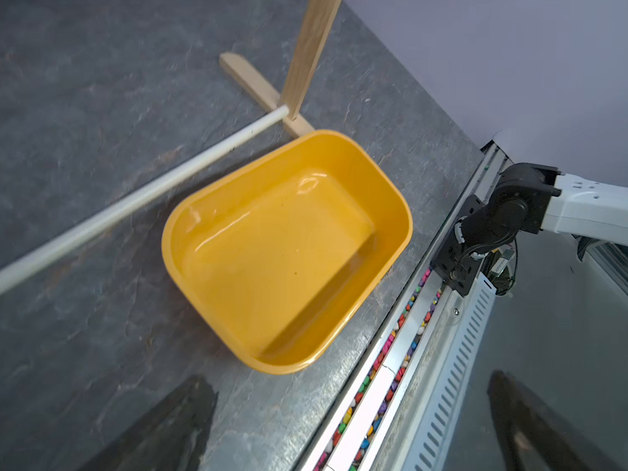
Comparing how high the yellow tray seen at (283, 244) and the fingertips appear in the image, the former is higher.
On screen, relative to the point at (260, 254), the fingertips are lower.
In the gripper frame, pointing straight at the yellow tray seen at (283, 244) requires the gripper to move down.
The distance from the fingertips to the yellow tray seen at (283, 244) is 9.5 inches.
